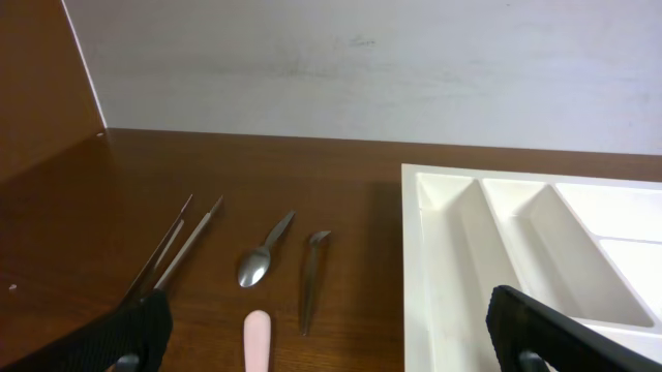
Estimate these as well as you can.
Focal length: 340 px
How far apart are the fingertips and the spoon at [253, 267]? ~25.6 centimeters
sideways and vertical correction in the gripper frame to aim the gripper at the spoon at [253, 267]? left: 7.8 centimeters, down: 14.7 centimeters
